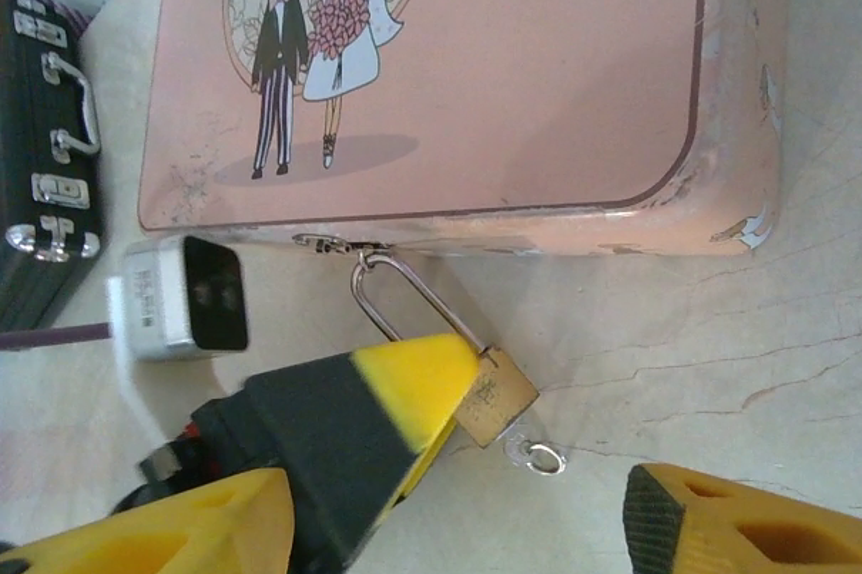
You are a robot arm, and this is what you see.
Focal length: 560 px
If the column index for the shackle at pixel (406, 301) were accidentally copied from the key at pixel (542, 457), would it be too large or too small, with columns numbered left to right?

Too large.

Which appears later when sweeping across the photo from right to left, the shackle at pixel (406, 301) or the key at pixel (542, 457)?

The shackle.

